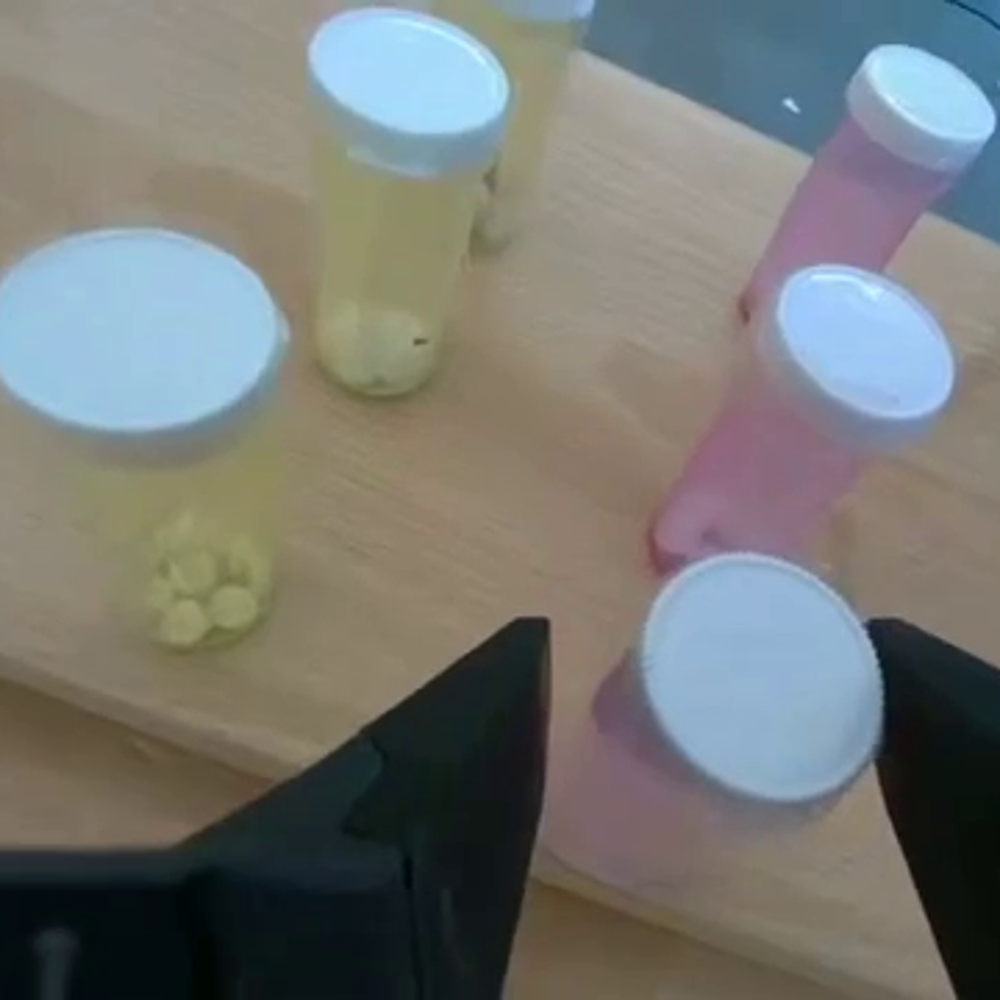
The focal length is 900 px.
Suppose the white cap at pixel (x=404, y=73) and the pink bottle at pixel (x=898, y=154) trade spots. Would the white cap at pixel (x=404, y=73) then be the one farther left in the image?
no

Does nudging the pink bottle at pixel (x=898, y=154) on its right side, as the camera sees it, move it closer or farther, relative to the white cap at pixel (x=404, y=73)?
closer

